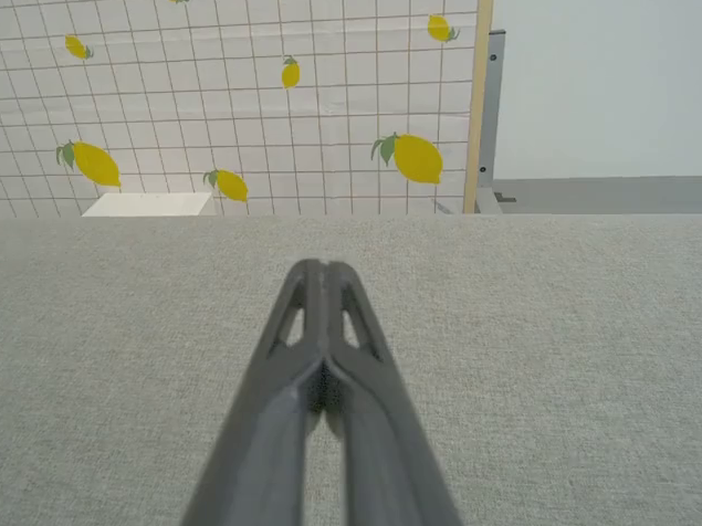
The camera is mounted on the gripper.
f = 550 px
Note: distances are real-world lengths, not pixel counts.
Next, the distance between point <481, 315> and point <290, 366>. Tell me briefly.
Approximately 25.5 centimeters.
What's the camera depth reading for point <659, 466>? Tell me briefly.
23.8 centimeters.
What's the depth to point <471, 231>? Tell me briefly.
Maybe 41.7 centimeters.
What's the camera depth reading for point <522, 146>? Answer in a sentence.
I'd estimate 108.3 centimeters.
How far does the camera sit from point <637, 44>? Tell me briefly.
Approximately 96.2 centimeters.
Please tell me the depth of point <481, 315> as seen from the camera. Tell me briefly.
32.2 centimeters, roughly.
Under 19 centimeters from the camera, point <589, 387>? (Y/N)
N
How far away does point <290, 366> sit from the point where this was shot? Tell me briefly.
About 8.2 centimeters.
